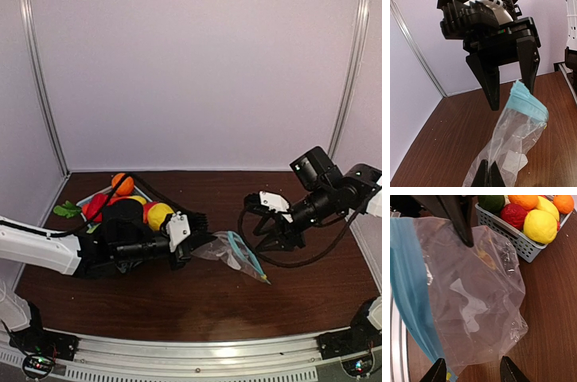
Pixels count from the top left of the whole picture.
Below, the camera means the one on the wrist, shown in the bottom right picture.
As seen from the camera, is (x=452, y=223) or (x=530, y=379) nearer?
(x=452, y=223)

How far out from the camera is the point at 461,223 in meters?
0.092

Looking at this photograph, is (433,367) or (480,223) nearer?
(433,367)

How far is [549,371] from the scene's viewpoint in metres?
0.268

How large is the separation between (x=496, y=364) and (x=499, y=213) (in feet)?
1.167

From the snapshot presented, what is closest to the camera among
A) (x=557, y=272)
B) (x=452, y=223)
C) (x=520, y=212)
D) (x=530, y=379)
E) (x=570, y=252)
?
(x=452, y=223)

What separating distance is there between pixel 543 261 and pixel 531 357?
0.853 ft

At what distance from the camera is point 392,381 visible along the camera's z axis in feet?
0.733

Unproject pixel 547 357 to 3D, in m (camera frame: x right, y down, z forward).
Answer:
(0.155, 0.163, 0.280)

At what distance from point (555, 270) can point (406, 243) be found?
1.306ft

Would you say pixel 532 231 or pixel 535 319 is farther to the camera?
pixel 535 319

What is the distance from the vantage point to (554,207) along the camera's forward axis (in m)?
0.307

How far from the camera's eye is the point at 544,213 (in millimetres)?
238

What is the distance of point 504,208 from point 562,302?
0.280 meters

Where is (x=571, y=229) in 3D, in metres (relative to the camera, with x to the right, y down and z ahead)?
(0.360, -0.233, 0.450)

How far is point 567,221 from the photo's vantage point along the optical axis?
465 millimetres

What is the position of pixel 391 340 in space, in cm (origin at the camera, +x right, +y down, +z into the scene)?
(-21.2, 12.3, 26.0)

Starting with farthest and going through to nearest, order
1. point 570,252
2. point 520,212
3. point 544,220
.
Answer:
1. point 570,252
2. point 520,212
3. point 544,220

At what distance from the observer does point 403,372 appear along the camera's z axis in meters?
0.238

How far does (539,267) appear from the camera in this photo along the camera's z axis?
0.364 m

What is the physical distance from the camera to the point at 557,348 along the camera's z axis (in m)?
0.289

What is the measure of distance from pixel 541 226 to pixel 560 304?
0.207 m

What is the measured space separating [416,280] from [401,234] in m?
0.025
